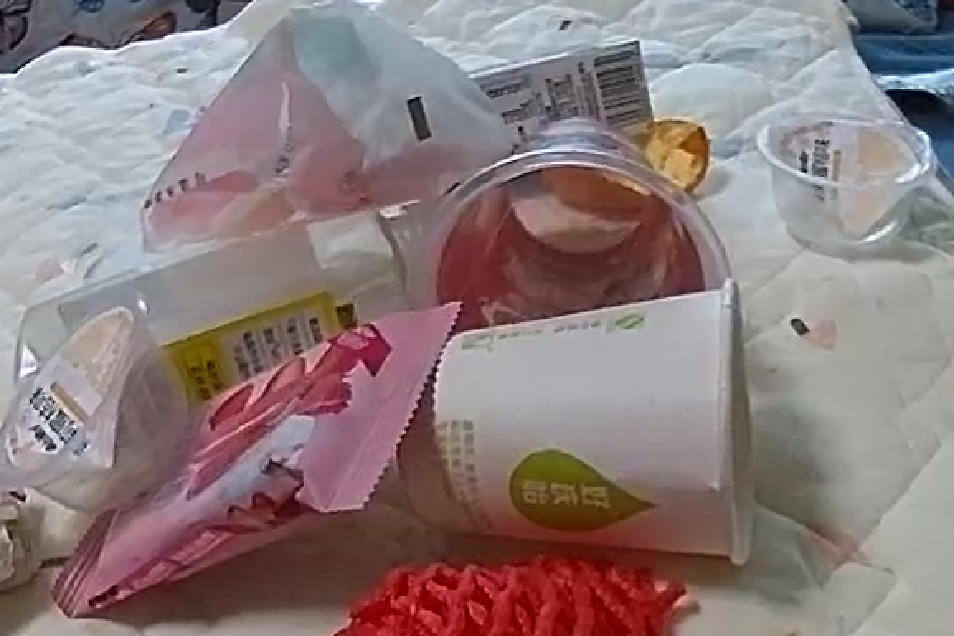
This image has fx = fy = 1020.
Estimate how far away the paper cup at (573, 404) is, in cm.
24.6
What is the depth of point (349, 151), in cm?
31.1
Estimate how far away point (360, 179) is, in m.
0.319
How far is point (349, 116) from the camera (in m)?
0.306
